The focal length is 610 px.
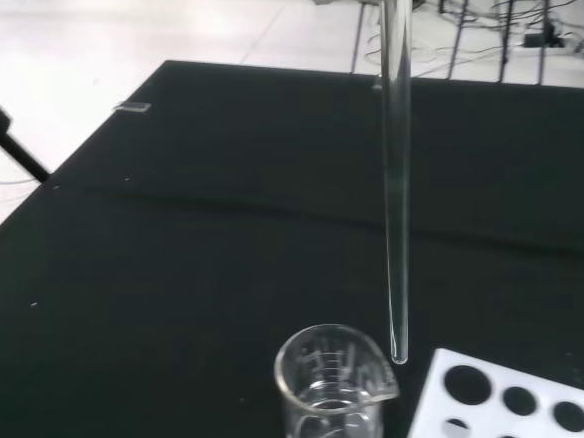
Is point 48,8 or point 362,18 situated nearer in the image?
point 362,18

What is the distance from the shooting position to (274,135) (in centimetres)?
77.0

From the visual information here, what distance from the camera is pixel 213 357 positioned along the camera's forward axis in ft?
1.674

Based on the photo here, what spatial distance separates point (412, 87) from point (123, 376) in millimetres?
548

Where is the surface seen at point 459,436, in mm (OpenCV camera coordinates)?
(95, 124, 350)

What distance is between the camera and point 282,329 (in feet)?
1.733

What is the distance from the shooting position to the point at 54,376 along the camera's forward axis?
0.509m

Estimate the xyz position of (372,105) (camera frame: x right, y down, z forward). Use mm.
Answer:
(107, -152, 811)

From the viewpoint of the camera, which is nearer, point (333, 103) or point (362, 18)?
point (333, 103)

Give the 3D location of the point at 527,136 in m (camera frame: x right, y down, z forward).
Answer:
(0.281, -0.099, 0.729)

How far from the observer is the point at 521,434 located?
34.8cm

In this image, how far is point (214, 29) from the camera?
2.869m

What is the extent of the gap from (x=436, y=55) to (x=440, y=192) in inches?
80.33

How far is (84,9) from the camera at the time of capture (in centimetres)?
317.2

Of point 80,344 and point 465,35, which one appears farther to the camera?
point 465,35

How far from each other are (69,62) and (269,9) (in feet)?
3.201

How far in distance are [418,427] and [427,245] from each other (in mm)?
265

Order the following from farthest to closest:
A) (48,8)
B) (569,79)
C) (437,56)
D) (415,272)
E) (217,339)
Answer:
(48,8), (437,56), (569,79), (415,272), (217,339)

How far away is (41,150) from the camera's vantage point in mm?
2155

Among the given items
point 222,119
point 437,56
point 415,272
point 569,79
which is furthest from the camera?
point 437,56

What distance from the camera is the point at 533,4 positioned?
2.744 metres

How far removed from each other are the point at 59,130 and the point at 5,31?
3.621 ft

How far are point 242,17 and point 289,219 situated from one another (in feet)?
8.257
